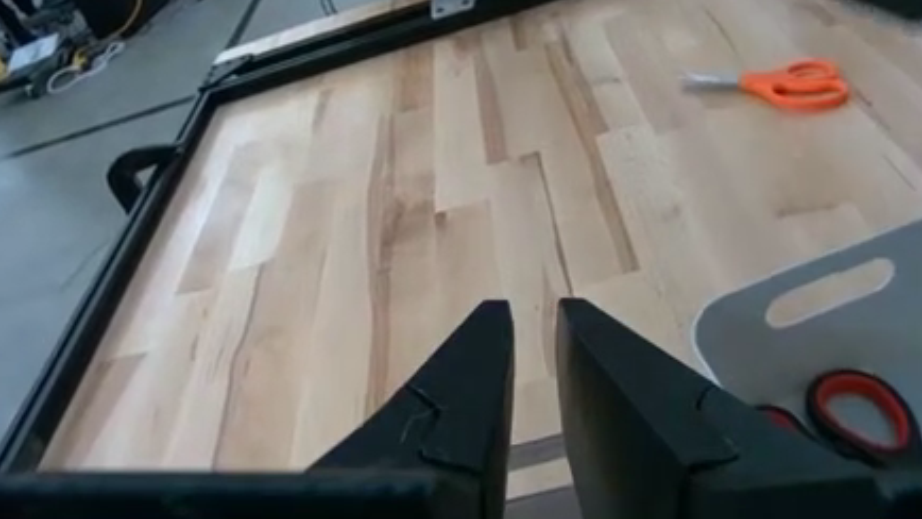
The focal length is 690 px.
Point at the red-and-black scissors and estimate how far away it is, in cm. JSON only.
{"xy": [901, 454], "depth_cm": 28.2}
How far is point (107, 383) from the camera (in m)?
0.49
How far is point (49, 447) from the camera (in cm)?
45.8
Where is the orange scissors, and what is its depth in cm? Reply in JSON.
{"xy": [801, 88], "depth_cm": 50.7}
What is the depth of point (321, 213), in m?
0.58
